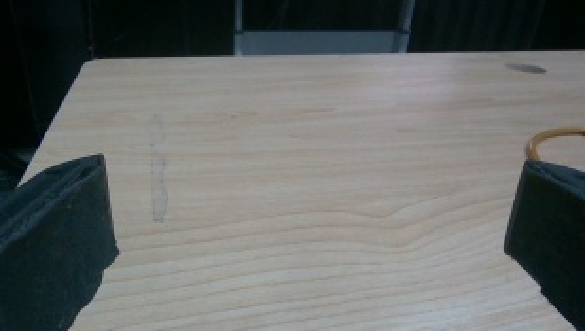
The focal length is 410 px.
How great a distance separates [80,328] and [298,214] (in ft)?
0.392

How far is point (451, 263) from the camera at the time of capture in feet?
0.672

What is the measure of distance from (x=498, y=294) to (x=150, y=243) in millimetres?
164

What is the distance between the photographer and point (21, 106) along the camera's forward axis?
1.230 metres

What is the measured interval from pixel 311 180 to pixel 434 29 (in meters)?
2.348

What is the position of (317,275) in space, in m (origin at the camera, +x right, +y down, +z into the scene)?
(0.011, 0.050, 0.191)

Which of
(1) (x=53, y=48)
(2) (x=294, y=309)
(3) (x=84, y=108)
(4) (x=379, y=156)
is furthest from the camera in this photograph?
(1) (x=53, y=48)

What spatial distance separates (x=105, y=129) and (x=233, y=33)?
1469 mm

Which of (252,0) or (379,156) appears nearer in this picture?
(379,156)

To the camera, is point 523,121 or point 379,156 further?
point 523,121

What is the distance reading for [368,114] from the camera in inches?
14.72

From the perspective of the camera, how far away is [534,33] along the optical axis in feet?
4.957

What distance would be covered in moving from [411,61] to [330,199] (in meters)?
0.375

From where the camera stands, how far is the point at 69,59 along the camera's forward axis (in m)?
1.299

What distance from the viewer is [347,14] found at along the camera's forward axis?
78.07 inches

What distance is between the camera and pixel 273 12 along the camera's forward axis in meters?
1.843

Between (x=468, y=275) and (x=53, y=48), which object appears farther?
(x=53, y=48)

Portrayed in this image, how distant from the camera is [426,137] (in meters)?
0.337

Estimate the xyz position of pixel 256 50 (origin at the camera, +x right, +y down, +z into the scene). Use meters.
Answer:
(-0.162, -0.512, 1.811)

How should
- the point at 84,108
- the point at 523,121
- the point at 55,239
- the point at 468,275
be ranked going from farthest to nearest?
the point at 523,121 > the point at 84,108 > the point at 468,275 > the point at 55,239

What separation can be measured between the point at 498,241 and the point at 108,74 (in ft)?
1.305

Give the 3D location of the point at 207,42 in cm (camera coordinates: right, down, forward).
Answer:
(-35.1, -50.5, 166.2)

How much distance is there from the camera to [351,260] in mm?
202
